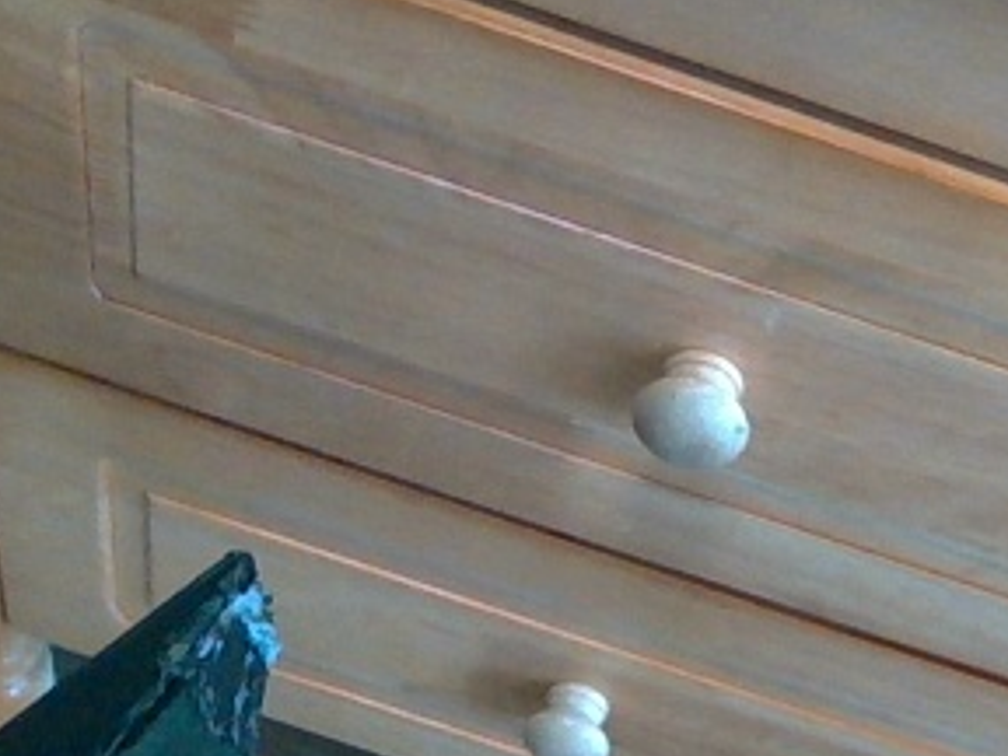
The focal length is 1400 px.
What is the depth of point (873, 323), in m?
0.29
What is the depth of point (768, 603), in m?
0.36
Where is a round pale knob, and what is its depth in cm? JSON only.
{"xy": [691, 418], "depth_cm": 29.4}
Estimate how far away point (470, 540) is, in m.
0.37
